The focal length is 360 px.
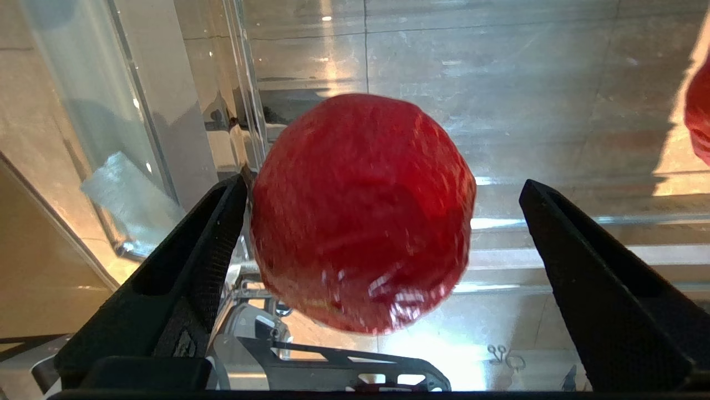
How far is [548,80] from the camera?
937mm

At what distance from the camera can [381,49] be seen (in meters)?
0.933

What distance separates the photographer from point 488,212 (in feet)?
3.658

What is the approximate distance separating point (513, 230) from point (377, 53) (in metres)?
0.679

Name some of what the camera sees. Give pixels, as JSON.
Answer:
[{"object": "round red fruit", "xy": [360, 214]}]

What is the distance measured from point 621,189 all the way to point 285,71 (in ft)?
3.371

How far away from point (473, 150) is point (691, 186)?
63.8 cm

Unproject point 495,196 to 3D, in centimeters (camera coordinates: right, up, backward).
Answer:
(42.6, 1.0, -109.1)

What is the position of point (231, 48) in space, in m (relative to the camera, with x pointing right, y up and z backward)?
(-0.333, 0.407, -0.960)

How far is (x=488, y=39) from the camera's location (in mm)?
906

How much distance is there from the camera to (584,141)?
99.8 centimetres

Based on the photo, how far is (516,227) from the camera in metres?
1.125

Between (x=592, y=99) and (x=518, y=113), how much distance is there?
0.188 meters

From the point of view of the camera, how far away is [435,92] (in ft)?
3.191

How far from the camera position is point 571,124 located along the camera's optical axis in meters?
0.980
